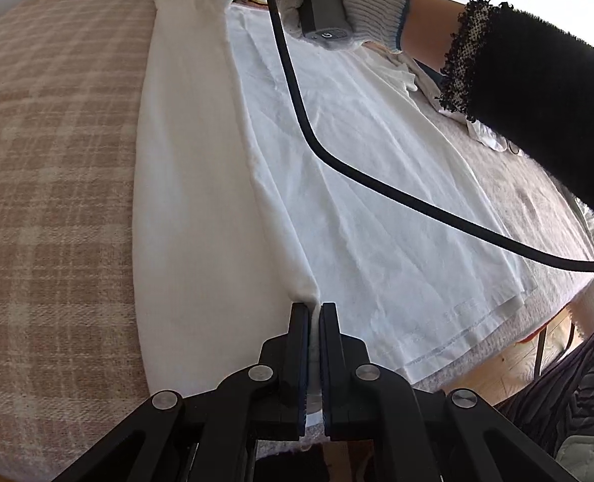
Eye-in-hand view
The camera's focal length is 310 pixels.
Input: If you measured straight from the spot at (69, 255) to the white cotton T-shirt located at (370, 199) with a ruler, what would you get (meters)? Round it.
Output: 0.19 m.
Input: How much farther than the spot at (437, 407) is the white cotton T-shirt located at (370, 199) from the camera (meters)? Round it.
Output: 0.15 m.
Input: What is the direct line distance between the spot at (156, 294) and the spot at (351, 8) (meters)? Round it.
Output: 0.23 m.
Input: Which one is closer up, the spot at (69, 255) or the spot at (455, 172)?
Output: The spot at (69, 255).
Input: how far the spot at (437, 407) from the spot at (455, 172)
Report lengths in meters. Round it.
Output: 0.29 m.
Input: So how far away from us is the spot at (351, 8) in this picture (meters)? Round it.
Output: 0.19 m.
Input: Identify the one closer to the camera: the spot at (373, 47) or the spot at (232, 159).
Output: The spot at (232, 159).
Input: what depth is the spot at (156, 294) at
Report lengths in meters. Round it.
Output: 0.12 m.
